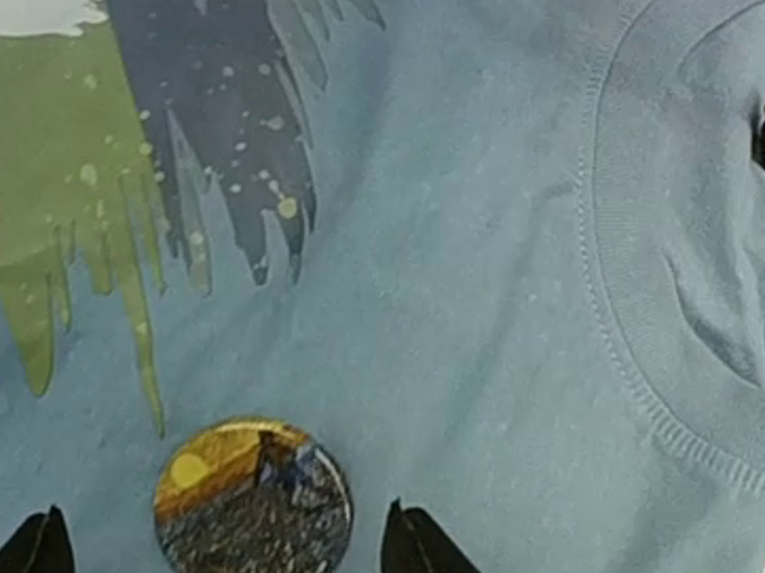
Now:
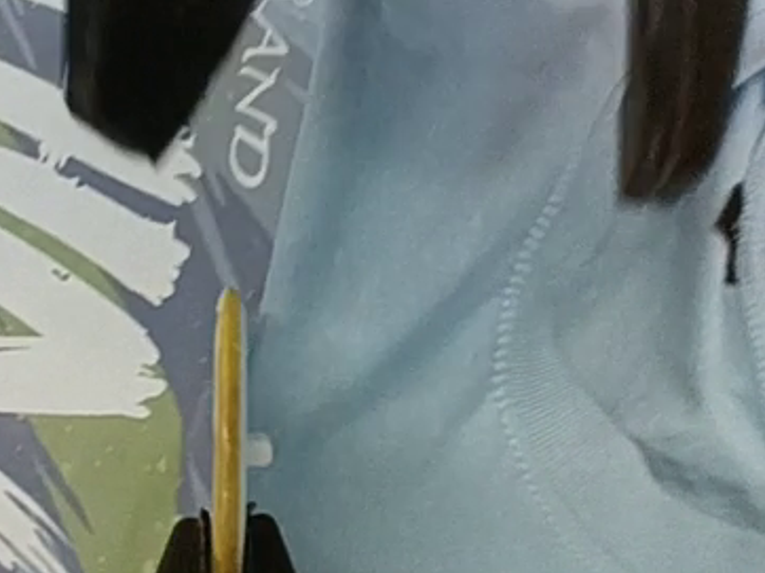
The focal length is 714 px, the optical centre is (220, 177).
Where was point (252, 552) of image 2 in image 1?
on the gripper
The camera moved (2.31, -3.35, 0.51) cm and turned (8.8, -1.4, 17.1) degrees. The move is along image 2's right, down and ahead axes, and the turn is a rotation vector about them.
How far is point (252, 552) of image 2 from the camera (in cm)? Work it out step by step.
Match in image 1: it moves with the camera, so can't triangulate
Estimated depth ~ 7.9 cm
